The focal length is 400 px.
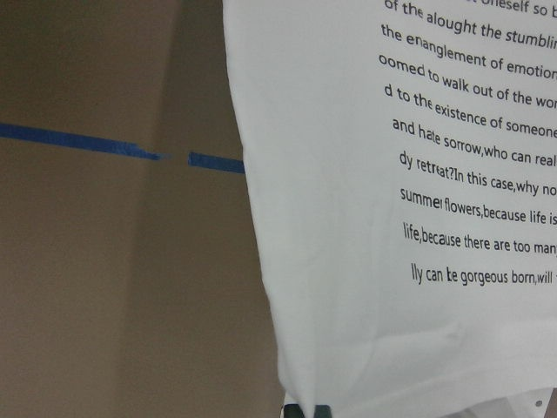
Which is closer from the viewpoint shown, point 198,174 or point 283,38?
point 283,38

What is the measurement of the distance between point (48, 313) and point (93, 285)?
0.042 metres

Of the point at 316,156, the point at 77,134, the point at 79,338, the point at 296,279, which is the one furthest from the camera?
the point at 79,338

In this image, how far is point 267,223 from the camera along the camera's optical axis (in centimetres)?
19.5

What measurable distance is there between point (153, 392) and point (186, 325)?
0.066 meters

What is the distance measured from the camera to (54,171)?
29.5 centimetres

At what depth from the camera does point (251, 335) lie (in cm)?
33.8

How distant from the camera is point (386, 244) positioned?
0.236 metres

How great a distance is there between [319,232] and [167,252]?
0.153 metres

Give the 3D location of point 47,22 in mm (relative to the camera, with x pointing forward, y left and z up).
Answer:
(276, 158, 130)

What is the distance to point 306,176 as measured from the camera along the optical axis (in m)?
0.213

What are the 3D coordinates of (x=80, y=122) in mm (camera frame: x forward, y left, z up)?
(292, 143, 64)

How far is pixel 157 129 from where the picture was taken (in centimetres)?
30.0

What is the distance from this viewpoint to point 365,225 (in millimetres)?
230

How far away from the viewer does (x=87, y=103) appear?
0.291m

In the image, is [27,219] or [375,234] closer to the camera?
[375,234]

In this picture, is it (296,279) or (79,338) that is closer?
(296,279)

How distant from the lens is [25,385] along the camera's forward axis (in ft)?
1.060

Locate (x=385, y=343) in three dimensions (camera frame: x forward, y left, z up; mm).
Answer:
(233, -61, -76)

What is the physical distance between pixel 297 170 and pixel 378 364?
118 millimetres

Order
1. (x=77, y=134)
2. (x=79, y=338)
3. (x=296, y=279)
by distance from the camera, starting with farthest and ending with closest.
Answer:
1. (x=79, y=338)
2. (x=77, y=134)
3. (x=296, y=279)

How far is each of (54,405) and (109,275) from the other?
0.122 m

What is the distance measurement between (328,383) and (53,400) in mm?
253
